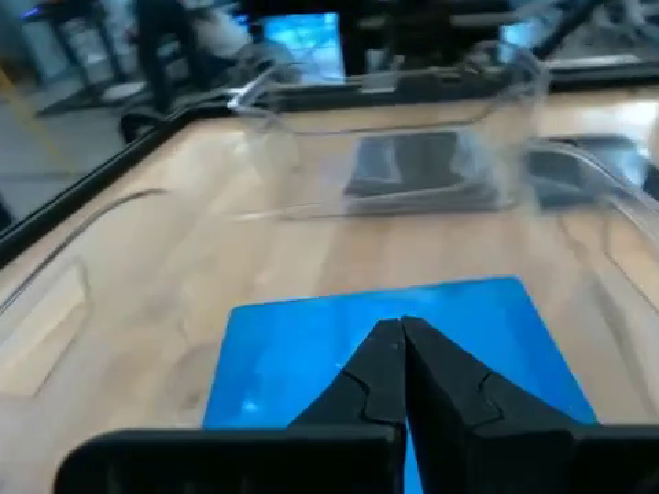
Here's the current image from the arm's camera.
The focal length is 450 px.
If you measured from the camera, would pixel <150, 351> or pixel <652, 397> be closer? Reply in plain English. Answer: The nearer one is pixel <652, 397>.
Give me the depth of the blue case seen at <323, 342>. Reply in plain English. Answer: It's about 27.1 centimeters away.
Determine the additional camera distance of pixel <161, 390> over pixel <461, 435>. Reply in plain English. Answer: Depth difference is 20.2 centimeters.
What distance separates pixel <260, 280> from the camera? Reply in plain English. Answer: I'd say 34.1 centimeters.
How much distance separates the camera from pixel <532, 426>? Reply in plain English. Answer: 5.5 centimeters.
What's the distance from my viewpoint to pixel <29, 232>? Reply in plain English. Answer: About 44.7 centimeters.
